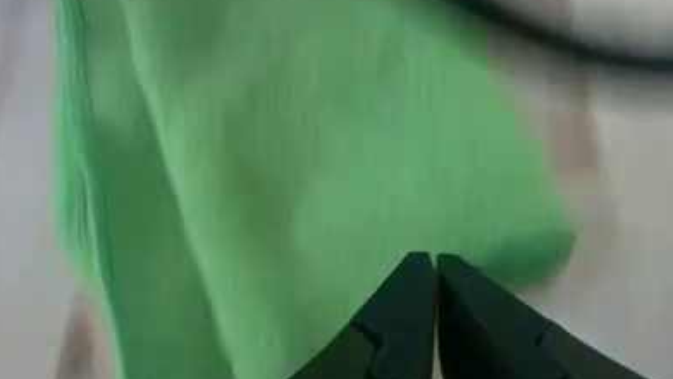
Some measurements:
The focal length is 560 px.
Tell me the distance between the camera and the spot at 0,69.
I'd estimate 17.0 cm.
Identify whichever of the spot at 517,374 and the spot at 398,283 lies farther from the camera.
The spot at 398,283, by depth.
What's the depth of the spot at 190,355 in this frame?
The spot at 190,355 sits about 11.1 cm away.
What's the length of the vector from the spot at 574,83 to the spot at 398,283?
About 8.8 cm.
